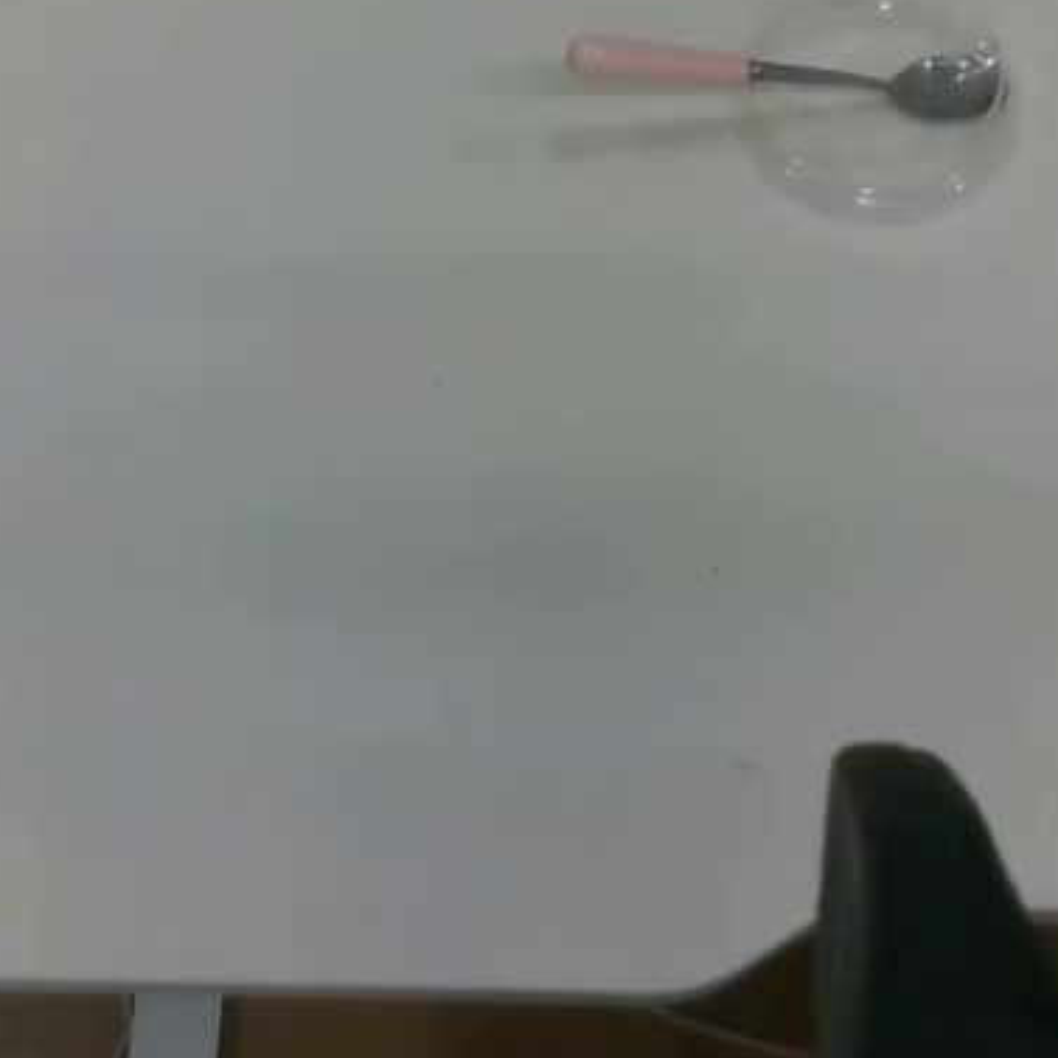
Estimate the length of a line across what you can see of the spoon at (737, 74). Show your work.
Actual span: about 14.0 cm
Opposite edges: (567, 66), (1001, 88)
Apparent span = sqrt((1001 - 567)^2 + (88 - 66)^2) = 435 px
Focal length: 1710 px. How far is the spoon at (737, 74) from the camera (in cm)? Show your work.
Distance = focal length * actual span / apparent span = 1710 * 14.0 / 435 = 55.0 cm
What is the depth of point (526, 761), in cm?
47.3
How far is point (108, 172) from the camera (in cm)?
56.0
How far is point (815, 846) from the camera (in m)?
0.462
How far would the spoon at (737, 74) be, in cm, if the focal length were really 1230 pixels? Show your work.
Distance = focal length * actual span / apparent span = 1230 * 14.0 / 435 = 39.6 cm
